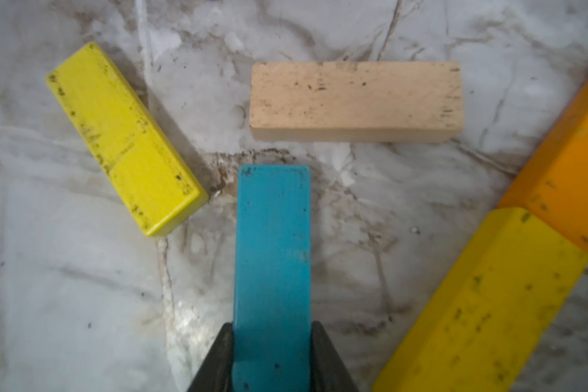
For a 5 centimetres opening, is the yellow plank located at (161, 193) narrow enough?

yes

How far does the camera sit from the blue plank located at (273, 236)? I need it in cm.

8.9 centimetres

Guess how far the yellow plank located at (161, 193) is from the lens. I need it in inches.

3.9 inches

